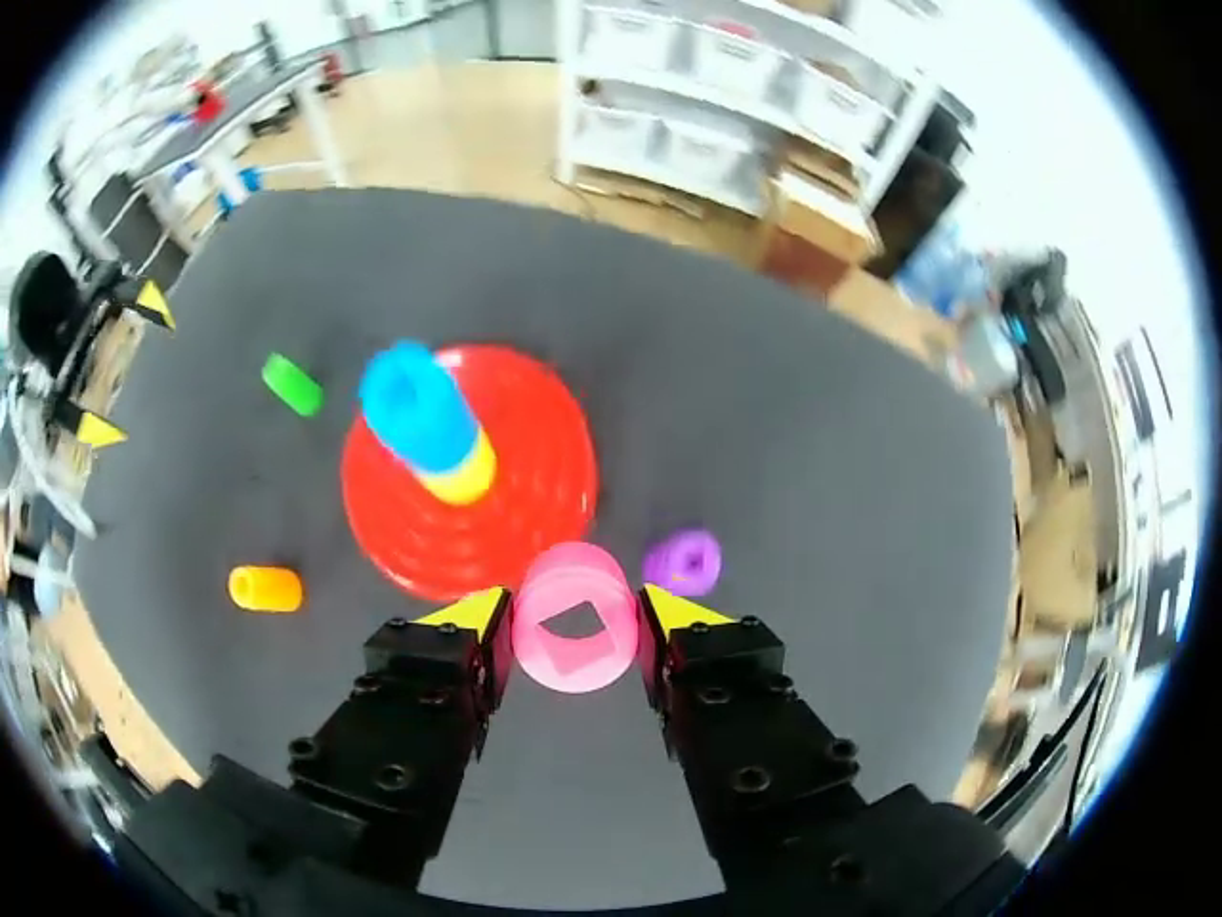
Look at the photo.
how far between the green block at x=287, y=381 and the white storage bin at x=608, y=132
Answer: 155.5 cm
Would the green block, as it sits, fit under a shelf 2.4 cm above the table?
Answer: no
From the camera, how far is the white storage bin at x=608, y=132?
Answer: 121.4 cm
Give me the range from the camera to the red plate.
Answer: 23.4 cm
